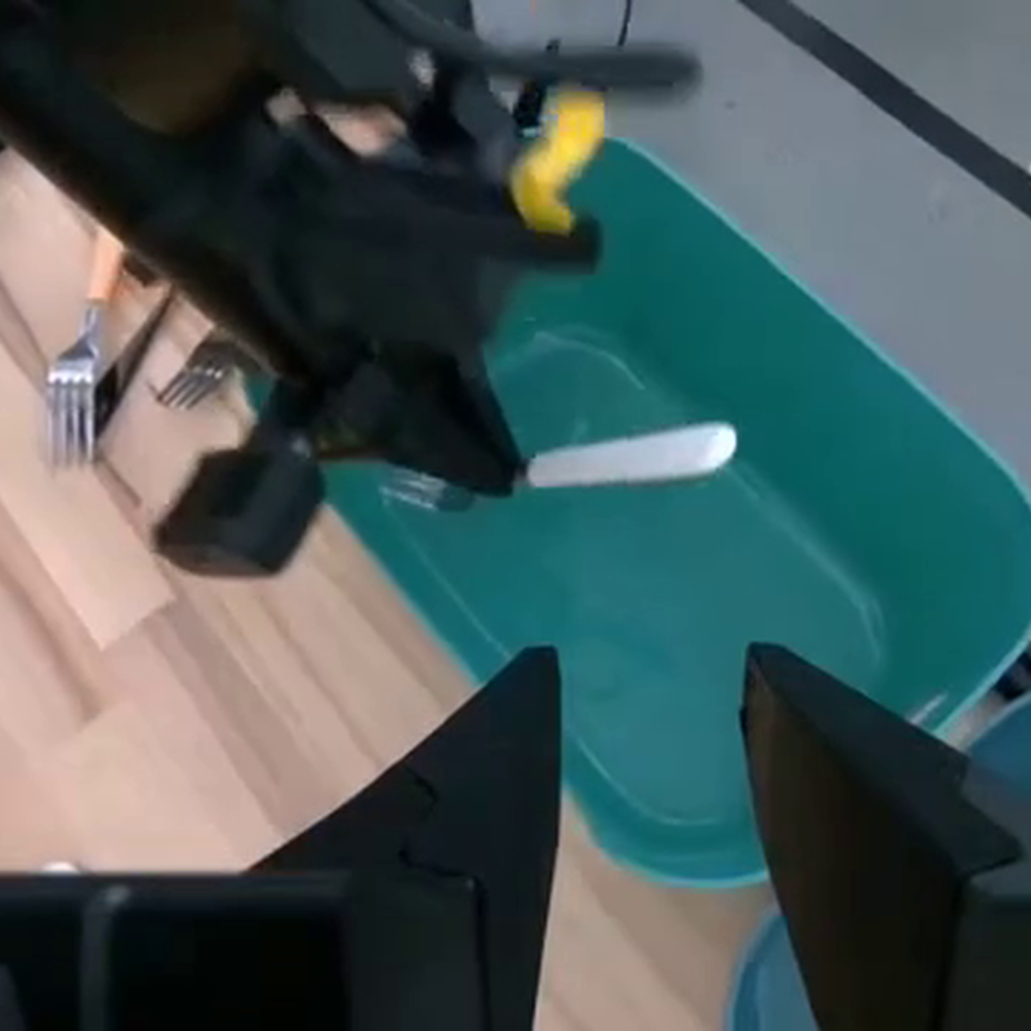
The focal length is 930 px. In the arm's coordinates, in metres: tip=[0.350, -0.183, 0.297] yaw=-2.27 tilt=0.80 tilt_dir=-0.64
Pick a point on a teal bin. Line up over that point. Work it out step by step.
Teal bin: at (852, 548)
Spot straight below the gripper: (649, 851)
Offset right in the picture ~ 0.095 m
Offset up in the picture ~ 0.133 m
Picture right, in the arm's axes = (cos(yaw), sin(yaw)) = (cos(-2.27), sin(-2.27)) = (-0.644, -0.765)
Picture up, in the arm's axes = (-sin(yaw), cos(yaw)) = (0.765, -0.644)
Move = offset right * picture right + offset up * picture up = 0.095 * (-0.644, -0.765) + 0.133 * (0.765, -0.644) = (0.041, -0.158) m
Target = tip + move = (0.350, -0.183) + (0.041, -0.158) = (0.391, -0.341) m
Distance to move = sqrt(0.041**2 + (-0.158)**2) = 0.163 m
Lined up before moving (within 0.02 m)? 0.163 >= 0.02, so no
